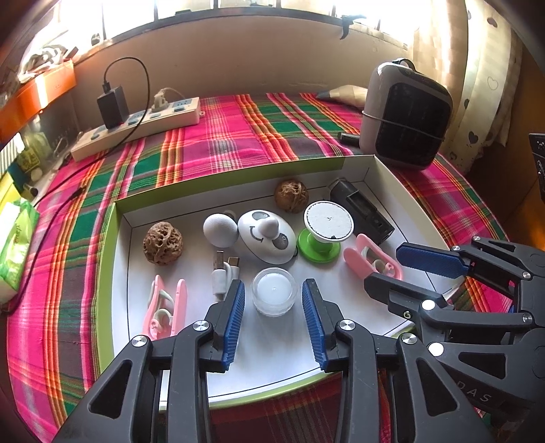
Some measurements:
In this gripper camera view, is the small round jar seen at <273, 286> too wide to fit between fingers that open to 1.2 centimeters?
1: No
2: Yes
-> 2
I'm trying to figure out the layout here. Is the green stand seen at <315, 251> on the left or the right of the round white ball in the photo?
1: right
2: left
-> 1
